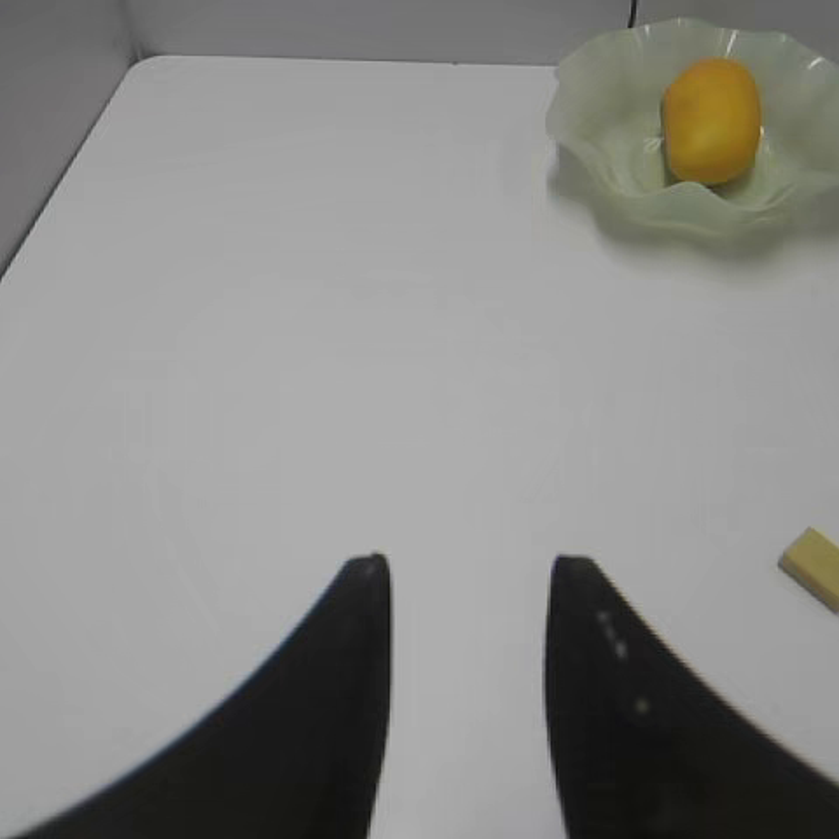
Turned upside down by a half turn, would the image show the smooth yellow-orange mango in its left half?
Answer: Yes
Along a one-metre shelf, which could you line up more of, end to end: the smooth yellow-orange mango or the eraser?
Answer: The eraser
Answer false or true: the smooth yellow-orange mango would be the longer one if set beside the eraser.
Answer: True
